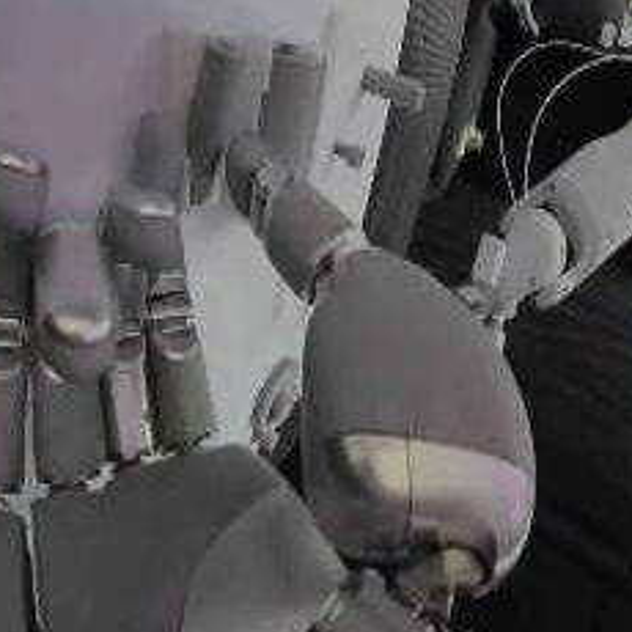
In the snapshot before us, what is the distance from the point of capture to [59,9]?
6.5cm

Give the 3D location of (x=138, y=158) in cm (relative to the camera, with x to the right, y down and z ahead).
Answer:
(-6.0, -4.3, 11.1)

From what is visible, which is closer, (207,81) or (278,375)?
(207,81)

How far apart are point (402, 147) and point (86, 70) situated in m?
0.384

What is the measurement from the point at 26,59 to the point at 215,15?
0.238ft

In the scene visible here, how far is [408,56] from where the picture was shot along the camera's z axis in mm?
325

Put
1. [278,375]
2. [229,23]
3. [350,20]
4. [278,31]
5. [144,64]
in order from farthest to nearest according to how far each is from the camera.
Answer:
1. [278,375]
2. [350,20]
3. [278,31]
4. [229,23]
5. [144,64]

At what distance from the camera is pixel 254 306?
0.233 metres

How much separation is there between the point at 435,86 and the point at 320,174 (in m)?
0.350

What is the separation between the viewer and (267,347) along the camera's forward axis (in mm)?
281

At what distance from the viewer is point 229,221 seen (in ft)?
0.567

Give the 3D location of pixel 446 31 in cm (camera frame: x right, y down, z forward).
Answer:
(20.3, -30.7, 45.4)

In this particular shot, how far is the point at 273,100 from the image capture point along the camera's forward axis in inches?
5.12

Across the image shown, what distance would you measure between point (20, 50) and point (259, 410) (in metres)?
0.277

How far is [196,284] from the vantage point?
170 mm

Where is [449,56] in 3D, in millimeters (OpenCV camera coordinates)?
(227, -310, 515)

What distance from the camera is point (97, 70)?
8.3 centimetres

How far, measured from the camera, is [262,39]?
139 mm

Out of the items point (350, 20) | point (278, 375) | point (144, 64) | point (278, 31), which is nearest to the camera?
point (144, 64)

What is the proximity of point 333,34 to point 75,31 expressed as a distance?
155 millimetres

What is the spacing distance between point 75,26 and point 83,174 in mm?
37

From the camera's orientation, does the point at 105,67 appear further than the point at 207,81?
No

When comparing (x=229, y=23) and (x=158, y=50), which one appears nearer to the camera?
(x=158, y=50)
